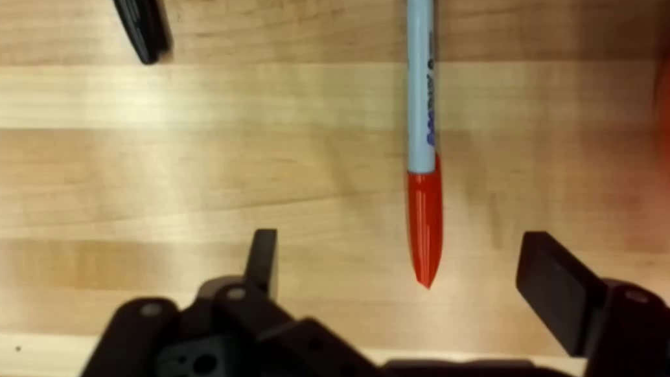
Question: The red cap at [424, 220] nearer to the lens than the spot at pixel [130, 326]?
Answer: No

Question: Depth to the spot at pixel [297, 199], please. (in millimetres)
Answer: Around 206 millimetres

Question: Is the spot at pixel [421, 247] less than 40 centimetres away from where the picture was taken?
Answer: Yes

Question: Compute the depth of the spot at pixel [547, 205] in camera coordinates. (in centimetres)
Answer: Around 20 centimetres

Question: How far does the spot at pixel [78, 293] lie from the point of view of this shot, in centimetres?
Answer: Around 23 centimetres

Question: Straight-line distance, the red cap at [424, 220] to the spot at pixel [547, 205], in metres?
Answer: Around 0.05 metres

